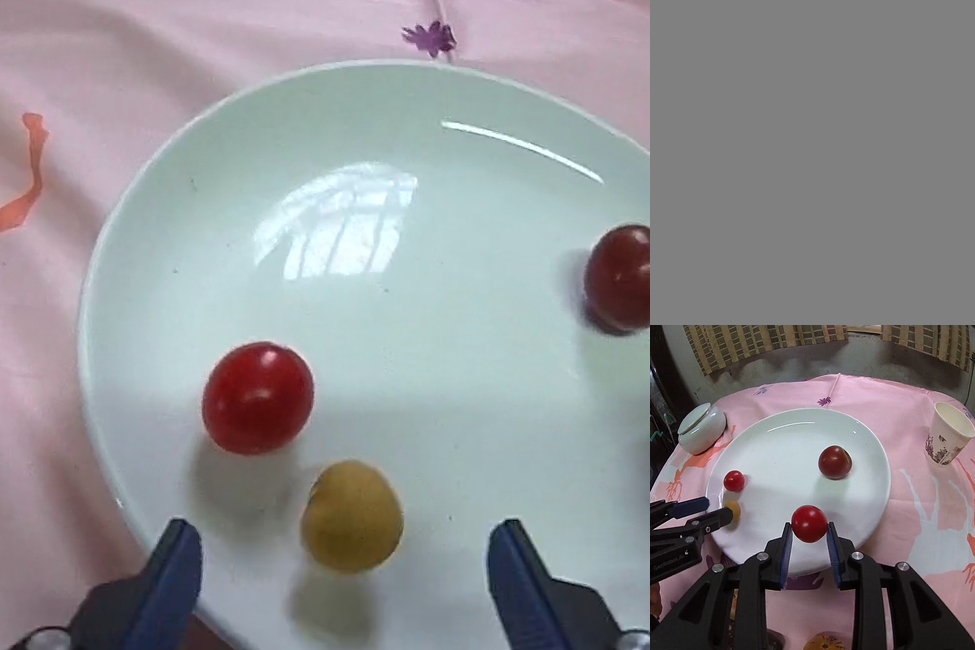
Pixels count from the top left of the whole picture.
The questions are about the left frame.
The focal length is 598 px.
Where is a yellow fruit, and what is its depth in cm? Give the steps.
Pixel: (350, 515)
Opposite edges: (335, 572), (373, 466)
Size in the image = √((373 - 335)² + (572 - 466)²) = 113 px
True size ≈ 2.8 cm
Depth = focal length · true size / size in the image = 598 · 2.8 / 113 = 14.8 cm
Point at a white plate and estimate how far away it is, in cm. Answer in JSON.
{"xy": [440, 168], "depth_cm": 23.8}
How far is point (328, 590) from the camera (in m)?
0.156
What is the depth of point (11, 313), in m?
0.187
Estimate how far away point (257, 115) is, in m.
0.214
